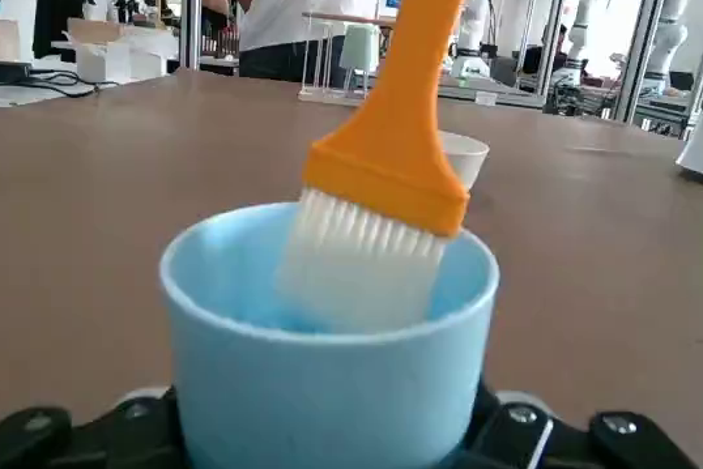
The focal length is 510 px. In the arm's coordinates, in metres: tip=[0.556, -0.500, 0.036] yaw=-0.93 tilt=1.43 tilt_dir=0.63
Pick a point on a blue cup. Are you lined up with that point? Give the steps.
Blue cup: pixel (327, 376)
Spot straight below the gripper: (329, 459)
Gap right in the picture ≈ -0.001 m
Gap up in the picture ≈ -0.073 m (as if seen from straight overhead; perspective puts the point's pixel above the landing spot)
Picture right, in the arm's axes = (cos(yaw), sin(yaw)) = (cos(-0.93), sin(-0.93)) = (0.598, -0.802)
Picture up, in the arm's axes = (-sin(yaw), cos(yaw)) = (0.802, 0.598)
Move = gap right × picture right + gap up × picture up = -0.001 × (0.598, -0.802) + (-0.073) × (0.802, 0.598) = (-0.059, -0.043) m
Goal = tip + move = (0.556, -0.500) + (-0.059, -0.043) = (0.497, -0.543) m
Length of the move = √((-0.059)² + (-0.043)²) = 0.073 m
Lined up (within 0.02 m)? 0.073 ≥ 0.02, so no
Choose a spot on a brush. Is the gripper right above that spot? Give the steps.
Brush: pixel (399, 102)
Spot straight below the gripper: (329, 459)
Gap right in the picture ≈ 0.007 m
Gap up in the picture ≈ -0.027 m (as if seen from straight overhead; perspective puts the point's pixel above the landing spot)
Picture right, in the arm's axes = (cos(yaw), sin(yaw)) = (cos(-0.93), sin(-0.93)) = (0.598, -0.802)
Picture up, in the arm's axes = (-sin(yaw), cos(yaw)) = (0.802, 0.598)
Move = gap right × picture right + gap up × picture up = 0.007 × (0.598, -0.802) + (-0.027) × (0.802, 0.598) = (-0.017, -0.022) m
Goal = tip + move = (0.556, -0.500) + (-0.017, -0.022) = (0.539, -0.522) m
Length of the move = √((-0.017)² + (-0.022)²) = 0.028 m
Lined up (within 0.02 m)? 0.028 ≥ 0.02, so no
